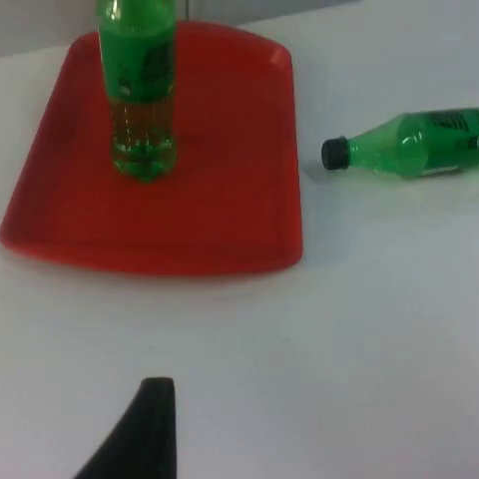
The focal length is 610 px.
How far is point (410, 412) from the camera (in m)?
0.426
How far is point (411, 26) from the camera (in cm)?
78.8
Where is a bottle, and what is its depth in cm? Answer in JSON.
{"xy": [136, 29], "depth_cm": 45.6}
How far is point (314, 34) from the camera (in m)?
0.771
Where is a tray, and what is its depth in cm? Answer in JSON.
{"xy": [223, 215], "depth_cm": 54.7}
